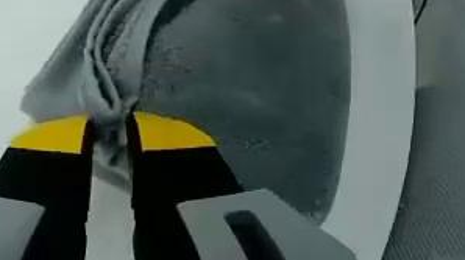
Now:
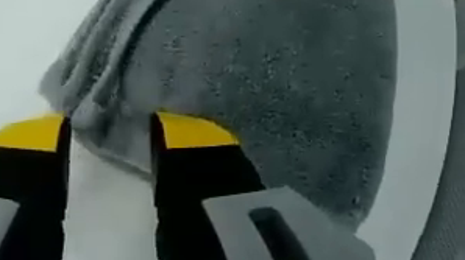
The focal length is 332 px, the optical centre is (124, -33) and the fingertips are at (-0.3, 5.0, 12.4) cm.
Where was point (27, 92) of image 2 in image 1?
[9, 107]
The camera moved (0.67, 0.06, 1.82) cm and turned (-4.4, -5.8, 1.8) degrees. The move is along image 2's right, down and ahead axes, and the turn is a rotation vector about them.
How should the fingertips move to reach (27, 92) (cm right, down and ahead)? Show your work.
In image 1: (9, 107)
Lens distortion: too large to triangulate
Depth ≈ 15.3 cm
Right of the camera ≈ -4.9 cm
Down from the camera ≈ 6.3 cm
Offset = (right, down, depth) − fingertips = (-4.9, 6.3, 15.3) − (-0.3, 5.0, 12.4) = (-4.6, 1.3, 2.9) cm
Between the fingers? no
